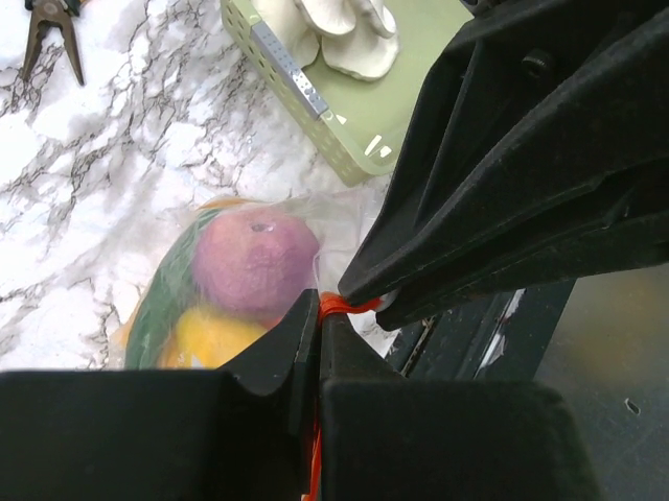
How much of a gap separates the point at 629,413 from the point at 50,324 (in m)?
0.583

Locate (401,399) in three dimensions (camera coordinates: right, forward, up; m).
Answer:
(0.005, 0.033, -0.012)

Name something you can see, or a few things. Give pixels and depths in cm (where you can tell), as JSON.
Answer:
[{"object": "zipper", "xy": [337, 305], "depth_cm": 12.9}, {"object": "zip-top bag", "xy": [345, 224]}]

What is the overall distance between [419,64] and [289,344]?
1.315 ft

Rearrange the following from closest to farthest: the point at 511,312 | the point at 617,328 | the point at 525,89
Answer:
1. the point at 525,89
2. the point at 511,312
3. the point at 617,328

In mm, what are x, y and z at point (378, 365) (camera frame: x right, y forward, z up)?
(9, 84, -23)

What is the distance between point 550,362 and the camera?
0.432 metres

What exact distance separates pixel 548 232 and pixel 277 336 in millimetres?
66

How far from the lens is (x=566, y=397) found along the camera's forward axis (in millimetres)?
434

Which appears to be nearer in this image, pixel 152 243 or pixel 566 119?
pixel 566 119

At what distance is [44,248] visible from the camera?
0.316 metres

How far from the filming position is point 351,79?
395 mm

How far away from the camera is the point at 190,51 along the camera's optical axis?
0.360 m

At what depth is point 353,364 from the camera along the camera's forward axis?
84mm

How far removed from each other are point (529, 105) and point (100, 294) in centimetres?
33.4

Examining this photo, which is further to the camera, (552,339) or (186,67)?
(552,339)

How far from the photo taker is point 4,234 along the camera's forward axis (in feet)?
1.017

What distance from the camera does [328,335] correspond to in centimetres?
10.3
